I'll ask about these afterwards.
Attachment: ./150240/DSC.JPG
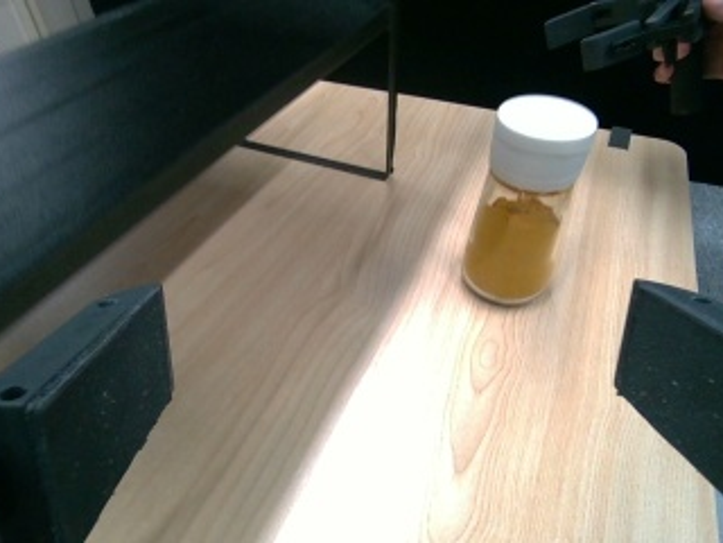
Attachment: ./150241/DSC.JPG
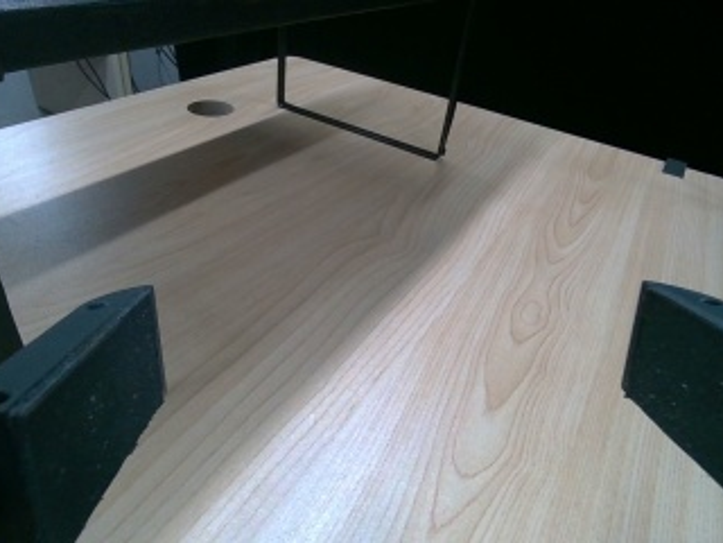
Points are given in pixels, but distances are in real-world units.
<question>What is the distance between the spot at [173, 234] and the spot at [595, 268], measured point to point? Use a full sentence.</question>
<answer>The real-world distance between the spot at [173, 234] and the spot at [595, 268] is approximately 34.0 cm.</answer>
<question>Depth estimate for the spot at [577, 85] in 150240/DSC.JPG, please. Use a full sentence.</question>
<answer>The estimated depth of the spot at [577, 85] in 150240/DSC.JPG from the camera is 120.0 cm.</answer>
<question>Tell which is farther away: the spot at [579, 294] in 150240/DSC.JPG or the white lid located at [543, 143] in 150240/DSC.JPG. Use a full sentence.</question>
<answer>Comparing how far the spot at [579, 294] in 150240/DSC.JPG and the white lid located at [543, 143] in 150240/DSC.JPG are from the camera, the farther is the spot at [579, 294] in 150240/DSC.JPG.</answer>
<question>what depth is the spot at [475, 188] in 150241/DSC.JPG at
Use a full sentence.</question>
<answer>The camera's distance to the spot at [475, 188] in 150241/DSC.JPG comes out to 50.5 cm.</answer>
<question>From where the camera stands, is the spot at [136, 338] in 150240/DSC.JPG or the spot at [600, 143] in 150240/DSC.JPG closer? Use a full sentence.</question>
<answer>The spot at [136, 338] in 150240/DSC.JPG and the spot at [600, 143] in 150240/DSC.JPG differ in depth, and the closer of them is the spot at [136, 338] in 150240/DSC.JPG.</answer>
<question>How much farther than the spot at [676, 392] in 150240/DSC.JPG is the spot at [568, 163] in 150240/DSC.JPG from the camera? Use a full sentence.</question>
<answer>The camera's distance to the spot at [568, 163] in 150240/DSC.JPG is greater than its distance to the spot at [676, 392] in 150240/DSC.JPG by 23.0 cm.</answer>
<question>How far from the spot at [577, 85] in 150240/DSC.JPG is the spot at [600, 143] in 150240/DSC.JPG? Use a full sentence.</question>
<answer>The Euclidean distance from the spot at [600, 143] in 150240/DSC.JPG to the spot at [577, 85] in 150240/DSC.JPG measures 69.5 cm.</answer>
